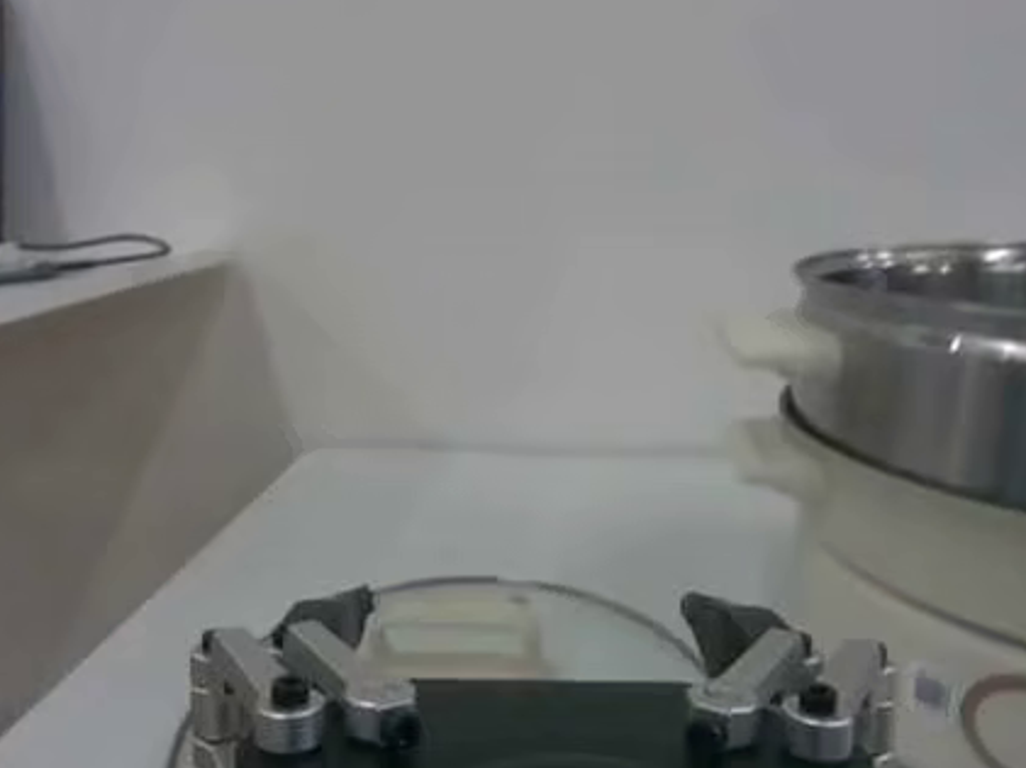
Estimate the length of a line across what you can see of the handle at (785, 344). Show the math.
Real size ≈ 5.1 cm
Edges: (725, 344), (837, 344)
Size in the image = 837 − 725 = 112 px
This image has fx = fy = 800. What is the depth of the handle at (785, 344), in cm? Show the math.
Distance from the camera = focal length × real size / size in the image = 800 × 5.1 / 112 = 36.4 cm
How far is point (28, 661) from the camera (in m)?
0.987
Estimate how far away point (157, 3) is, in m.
0.754
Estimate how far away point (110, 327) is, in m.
0.846
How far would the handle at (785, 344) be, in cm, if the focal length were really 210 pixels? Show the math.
Distance from the camera = focal length × real size / size in the image = 210 × 5.1 / 112 = 9.6 cm
